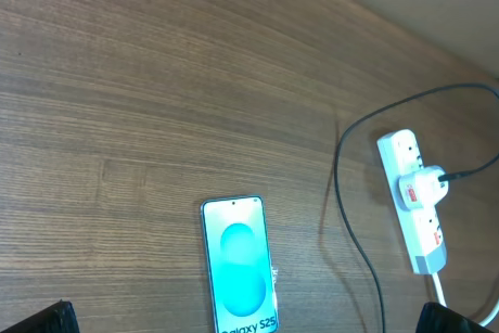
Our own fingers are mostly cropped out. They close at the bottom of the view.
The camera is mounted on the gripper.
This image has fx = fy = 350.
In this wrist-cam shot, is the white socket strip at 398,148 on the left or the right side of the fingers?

Looks like right.

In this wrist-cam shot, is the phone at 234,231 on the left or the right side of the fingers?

Looks like left.

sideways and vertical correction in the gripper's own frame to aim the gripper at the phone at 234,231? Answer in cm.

The alignment correction needed for the phone at 234,231 in the end effector's frame is 1.7 cm left and 11.9 cm down.

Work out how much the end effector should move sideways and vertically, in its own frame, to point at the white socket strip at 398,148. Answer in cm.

The gripper should go 20.2 cm right and 8.0 cm down.

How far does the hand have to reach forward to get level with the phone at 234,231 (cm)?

Roughly 23.8 cm.

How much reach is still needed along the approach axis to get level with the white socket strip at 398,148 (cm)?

About 39.2 cm, forward only.

